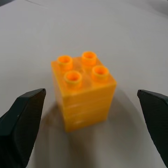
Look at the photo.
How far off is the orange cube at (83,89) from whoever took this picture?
Looks like 8.1 cm.
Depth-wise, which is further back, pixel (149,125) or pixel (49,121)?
Pixel (49,121), by depth.
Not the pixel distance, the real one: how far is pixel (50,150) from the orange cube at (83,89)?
Estimated: 4.8 cm.
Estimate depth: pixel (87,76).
The depth is 9.0 cm.
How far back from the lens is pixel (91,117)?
9.9 cm from the camera.
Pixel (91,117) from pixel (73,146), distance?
Roughly 2.3 cm in a straight line.
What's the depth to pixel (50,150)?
I'd say 9.2 cm.
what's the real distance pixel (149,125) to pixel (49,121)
About 7.0 cm, straight-line.
